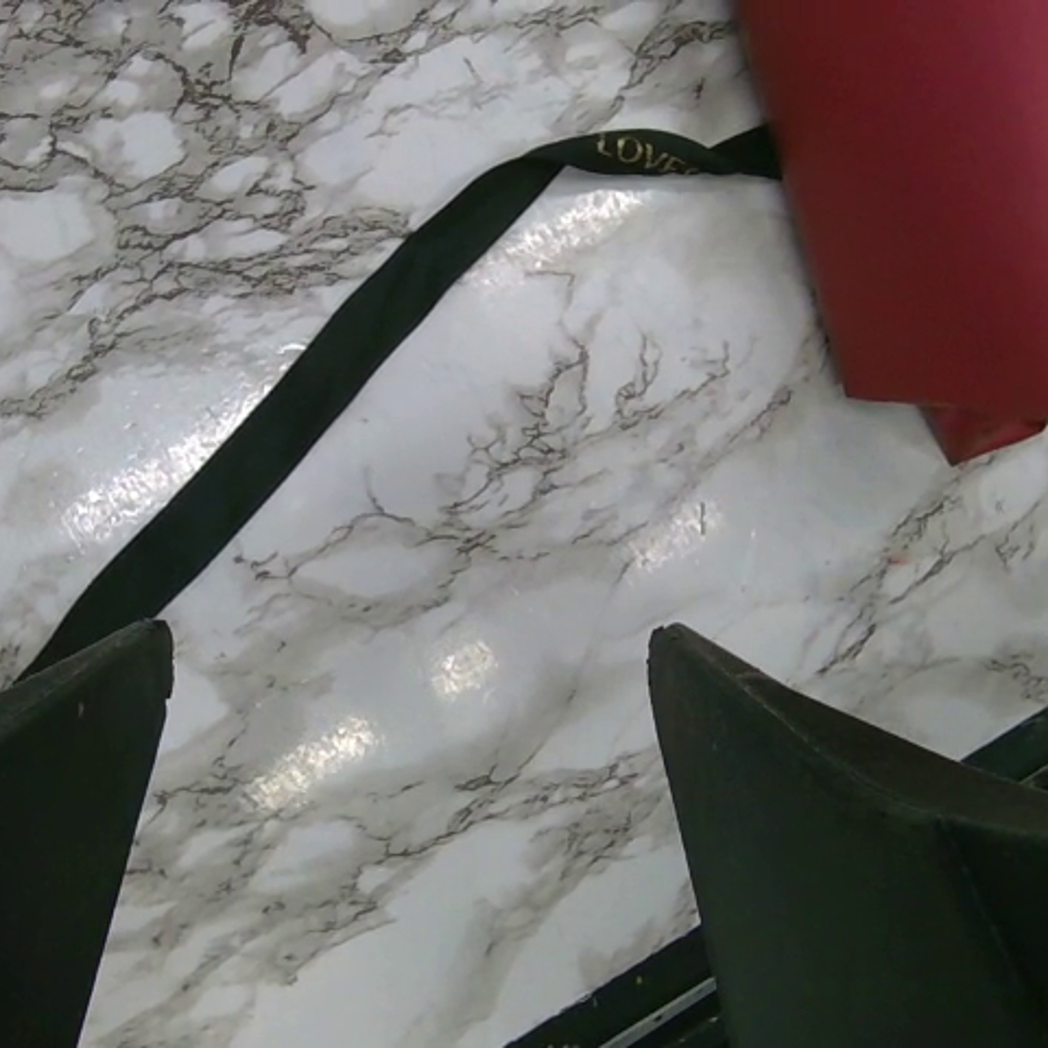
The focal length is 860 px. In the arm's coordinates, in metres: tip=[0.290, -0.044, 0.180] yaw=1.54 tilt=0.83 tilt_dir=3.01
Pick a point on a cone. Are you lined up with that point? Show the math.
Cone: pixel (959, 197)
Where the gripper would land if it went straight down: (372, 564)
Error right in the picture: about 0.169 m
Error up in the picture: about 0.112 m
Picture right, in the arm's axes = (cos(yaw), sin(yaw)) = (cos(1.54), sin(1.54)) = (0.031, 1.000)
Picture up, in the arm's axes = (-sin(yaw), cos(yaw)) = (-1.000, 0.031)
Move = error right * picture right + error up * picture up = 0.169 * (0.031, 1.000) + 0.112 * (-1.000, 0.031) = (-0.107, 0.172) m
New position = tip + move = (0.290, -0.044) + (-0.107, 0.172) = (0.183, 0.128) m
Distance to move = sqrt((-0.107)^2 + 0.172^2) = 0.203 m
Lined up (within 0.02 m)? 0.203 >= 0.02, so no
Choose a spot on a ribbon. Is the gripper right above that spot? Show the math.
Ribbon: pixel (306, 396)
Where the gripper would land if it went straight down: (372, 564)
Error right in the picture: about -0.024 m
Error up in the picture: about 0.060 m
Picture right, in the arm's axes = (cos(yaw), sin(yaw)) = (cos(1.54), sin(1.54)) = (0.031, 1.000)
Picture up, in the arm's axes = (-sin(yaw), cos(yaw)) = (-1.000, 0.031)
Move = error right * picture right + error up * picture up = -0.024 * (0.031, 1.000) + 0.060 * (-1.000, 0.031) = (-0.061, -0.022) m
New position = tip + move = (0.290, -0.044) + (-0.061, -0.022) = (0.229, -0.066) m
Distance to move = sqrt((-0.061)^2 + (-0.022)^2) = 0.065 m
Lined up (within 0.02 m)? 0.065 >= 0.02, so no
